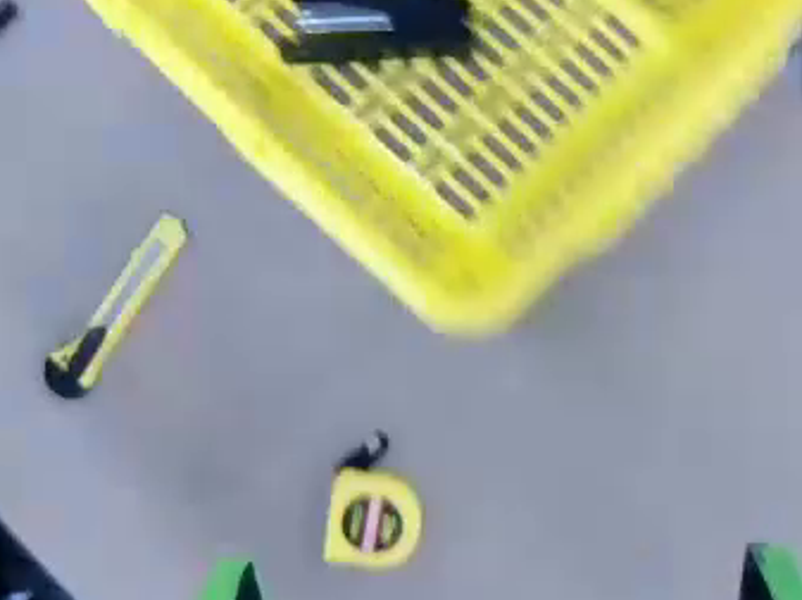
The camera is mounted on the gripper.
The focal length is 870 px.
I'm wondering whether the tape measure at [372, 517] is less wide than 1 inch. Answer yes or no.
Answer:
No.
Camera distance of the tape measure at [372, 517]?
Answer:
Looks like 21.9 inches.
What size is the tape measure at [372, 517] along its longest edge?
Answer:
Best guess, 3.6 inches.
